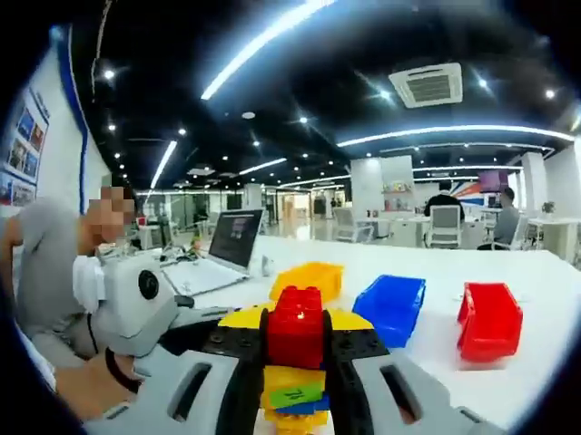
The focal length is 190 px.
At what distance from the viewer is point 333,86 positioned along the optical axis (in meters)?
2.198

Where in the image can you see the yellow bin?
(307, 277)

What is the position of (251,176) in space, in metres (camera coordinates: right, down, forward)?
(-1.190, -1.213, 5.199)

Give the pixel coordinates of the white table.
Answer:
(545, 272)

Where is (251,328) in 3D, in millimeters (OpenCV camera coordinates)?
(-20, 51, 77)

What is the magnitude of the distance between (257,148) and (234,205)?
1.755 m

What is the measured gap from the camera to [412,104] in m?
1.985

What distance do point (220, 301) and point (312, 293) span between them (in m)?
0.421

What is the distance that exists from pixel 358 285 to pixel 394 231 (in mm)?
2824

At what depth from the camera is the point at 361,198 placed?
4723 millimetres

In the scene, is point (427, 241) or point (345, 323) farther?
point (427, 241)

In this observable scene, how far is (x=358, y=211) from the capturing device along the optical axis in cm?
473.7

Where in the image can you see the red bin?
(490, 322)

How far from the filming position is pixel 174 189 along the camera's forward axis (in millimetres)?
4906

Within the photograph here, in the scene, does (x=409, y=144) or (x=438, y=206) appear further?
(x=409, y=144)

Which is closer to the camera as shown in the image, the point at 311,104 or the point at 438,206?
the point at 438,206

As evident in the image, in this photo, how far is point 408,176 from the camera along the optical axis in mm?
3452

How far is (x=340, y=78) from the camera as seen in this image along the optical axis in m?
1.995

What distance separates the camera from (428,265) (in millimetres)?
609

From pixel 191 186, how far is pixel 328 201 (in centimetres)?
405.6

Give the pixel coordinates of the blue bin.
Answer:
(390, 308)
